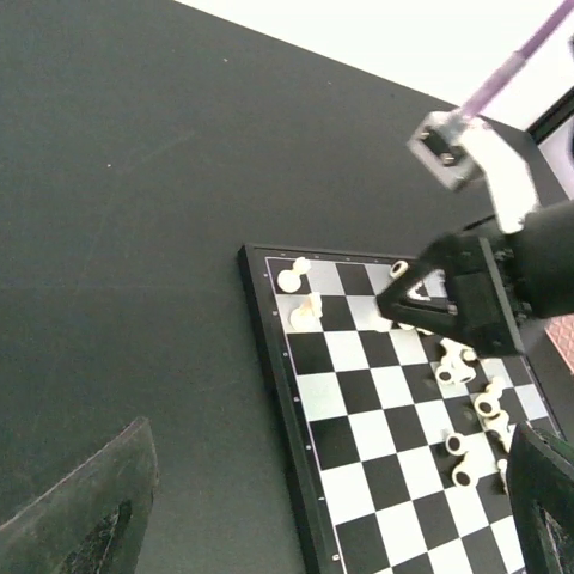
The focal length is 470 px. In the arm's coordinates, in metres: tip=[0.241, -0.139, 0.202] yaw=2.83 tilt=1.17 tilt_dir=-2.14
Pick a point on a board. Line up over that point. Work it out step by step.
Board: pixel (365, 409)
Spot straight below the gripper: (132, 561)
Gap right in the picture ≈ 0.130 m
Gap up in the picture ≈ 0.102 m
Picture right, in the arm's axes = (cos(yaw), sin(yaw)) = (cos(2.83), sin(2.83)) = (-0.952, 0.307)
Picture up, in the arm's axes = (-sin(yaw), cos(yaw)) = (-0.307, -0.952)
Move = gap right × picture right + gap up × picture up = 0.130 × (-0.952, 0.307) + 0.102 × (-0.307, -0.952) = (-0.155, -0.057) m
Target = tip + move = (0.241, -0.139) + (-0.155, -0.057) = (0.086, -0.196) m
Distance to move = √((-0.155)² + (-0.057)²) = 0.165 m
Lined up already (within 0.02 m)? 0.165 ≥ 0.02, so no
